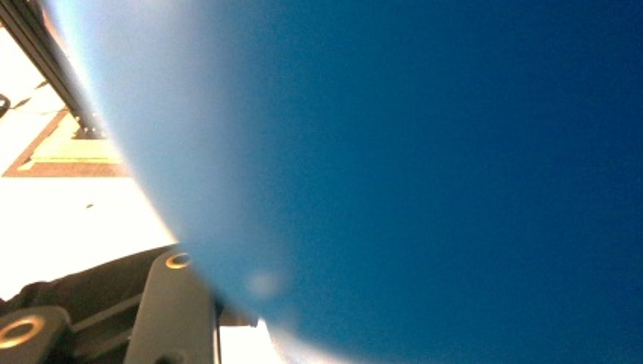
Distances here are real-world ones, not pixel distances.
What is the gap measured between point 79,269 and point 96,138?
0.645 metres

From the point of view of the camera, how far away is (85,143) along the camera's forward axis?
1377 millimetres

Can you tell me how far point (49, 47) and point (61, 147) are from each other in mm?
405

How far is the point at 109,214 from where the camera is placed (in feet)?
3.711

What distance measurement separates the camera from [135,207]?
114.6 cm

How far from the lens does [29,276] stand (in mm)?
977

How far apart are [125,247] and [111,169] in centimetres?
40.9

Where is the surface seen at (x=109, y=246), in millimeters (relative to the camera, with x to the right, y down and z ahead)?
(-670, 206, 1039)

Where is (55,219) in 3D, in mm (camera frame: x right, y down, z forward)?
(-916, 130, 1127)

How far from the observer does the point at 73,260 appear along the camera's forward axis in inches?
39.78

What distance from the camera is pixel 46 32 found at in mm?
1144

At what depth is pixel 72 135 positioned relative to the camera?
1418 mm

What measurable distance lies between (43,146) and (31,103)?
1.404 ft

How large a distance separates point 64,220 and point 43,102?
0.888 meters

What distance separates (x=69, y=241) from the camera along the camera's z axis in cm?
105.9

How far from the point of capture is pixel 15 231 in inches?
43.23

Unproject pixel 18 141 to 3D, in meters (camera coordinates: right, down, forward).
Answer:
(-1.308, -0.173, 1.418)
